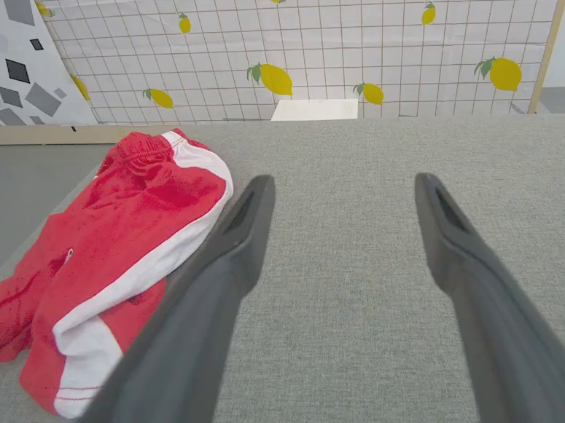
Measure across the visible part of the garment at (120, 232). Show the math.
True size ≈ 20.9 cm
Endpoints: (19, 376), (187, 139)
Apparent size = √((187 - 19)² + (376 - 139)²) = 291 px
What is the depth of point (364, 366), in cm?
20.2
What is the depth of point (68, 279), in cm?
21.9
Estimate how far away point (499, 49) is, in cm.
84.5
